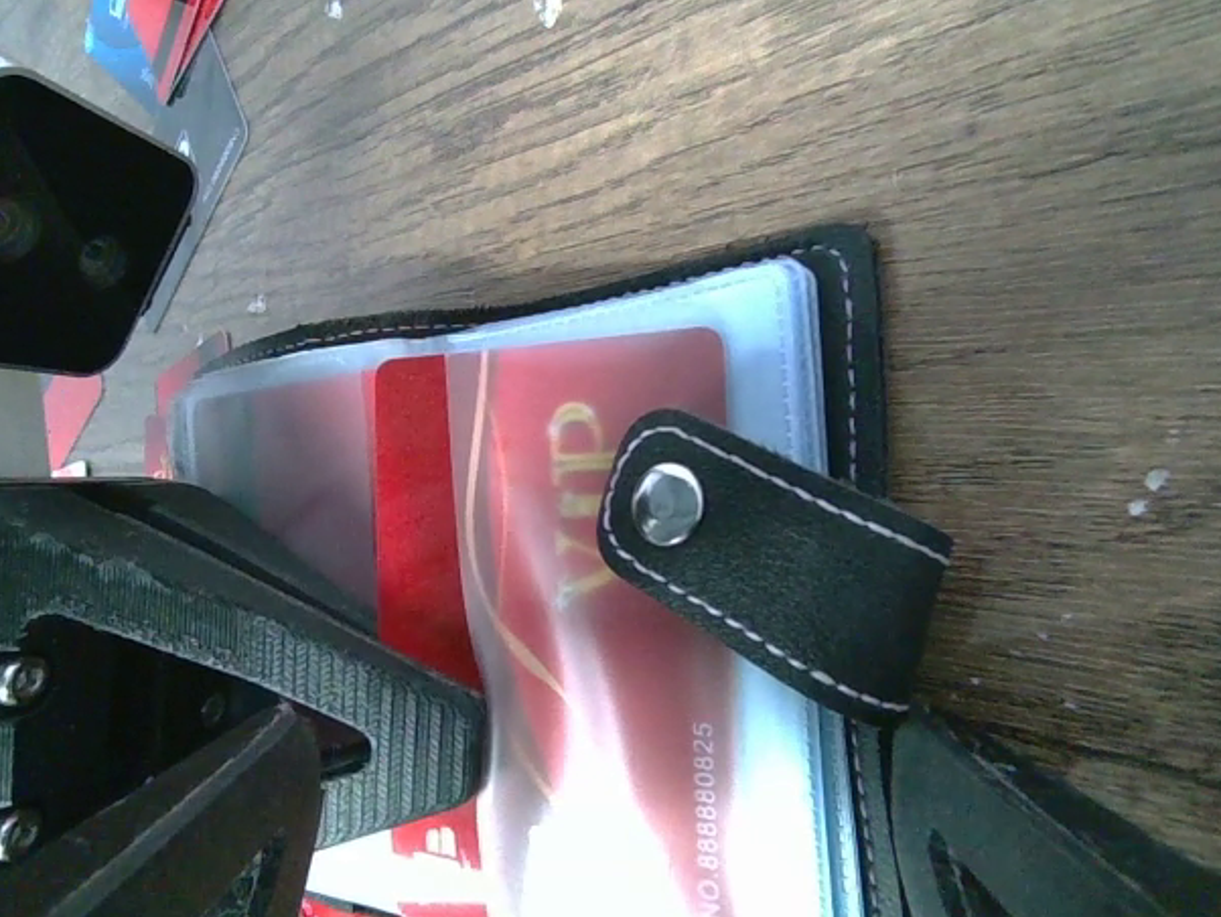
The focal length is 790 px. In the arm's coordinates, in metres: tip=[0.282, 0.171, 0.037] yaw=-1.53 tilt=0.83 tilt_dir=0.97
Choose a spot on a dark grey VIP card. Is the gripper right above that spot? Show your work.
Dark grey VIP card: pixel (201, 124)
Spot straight below the gripper: (671, 731)
Gap right in the picture ~ -0.177 m
Gap up in the picture ~ 0.139 m
Picture right, in the arm's axes = (cos(yaw), sin(yaw)) = (cos(-1.53), sin(-1.53)) = (0.041, -0.999)
Picture up, in the arm's axes = (-sin(yaw), cos(yaw)) = (0.999, 0.041)
Move = gap right * picture right + gap up * picture up = -0.177 * (0.041, -0.999) + 0.139 * (0.999, 0.041) = (0.132, 0.183) m
Target = tip + move = (0.282, 0.171) + (0.132, 0.183) = (0.414, 0.354) m
Length of the move = sqrt(0.132**2 + 0.183**2) = 0.226 m
Lined up (within 0.02 m)? 0.226 >= 0.02, so no
